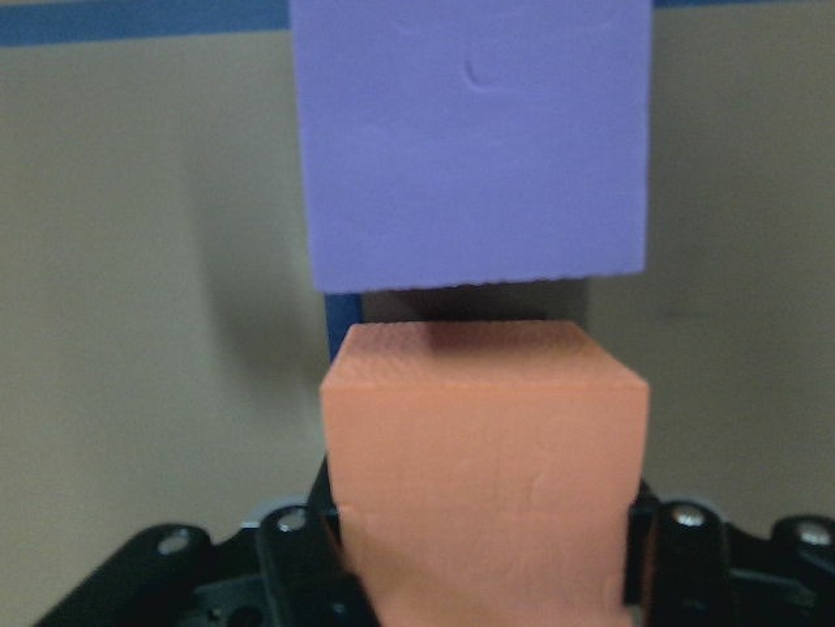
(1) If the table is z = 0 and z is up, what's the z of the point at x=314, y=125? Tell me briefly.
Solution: Its height is 6.1 cm.
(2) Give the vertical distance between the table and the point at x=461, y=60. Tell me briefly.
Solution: It's 6.1 cm up.
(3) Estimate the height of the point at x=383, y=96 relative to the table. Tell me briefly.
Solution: It's 6.1 cm up.
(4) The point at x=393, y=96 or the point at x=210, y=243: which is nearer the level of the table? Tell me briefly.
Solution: The point at x=210, y=243 is lower.
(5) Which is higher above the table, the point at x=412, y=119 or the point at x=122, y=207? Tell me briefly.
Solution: The point at x=412, y=119 is higher.
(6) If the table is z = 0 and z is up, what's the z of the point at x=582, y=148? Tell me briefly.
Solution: Its height is 6.1 cm.
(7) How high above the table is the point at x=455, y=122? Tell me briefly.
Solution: Its height is 6.1 cm.
